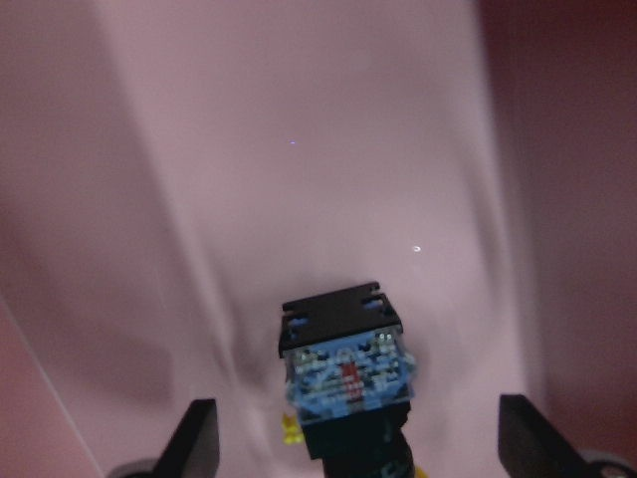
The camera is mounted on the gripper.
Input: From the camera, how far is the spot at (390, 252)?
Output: It's roughly 5.7 in from the lens.
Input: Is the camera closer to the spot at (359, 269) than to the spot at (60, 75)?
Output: no
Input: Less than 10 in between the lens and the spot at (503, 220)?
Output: yes
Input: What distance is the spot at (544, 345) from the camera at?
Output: The depth is 6.4 in.
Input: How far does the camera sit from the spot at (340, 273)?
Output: About 5.7 in from the camera.
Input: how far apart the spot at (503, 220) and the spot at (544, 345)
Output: About 2.0 in apart.
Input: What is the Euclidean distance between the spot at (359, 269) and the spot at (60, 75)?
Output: Roughly 3.9 in.
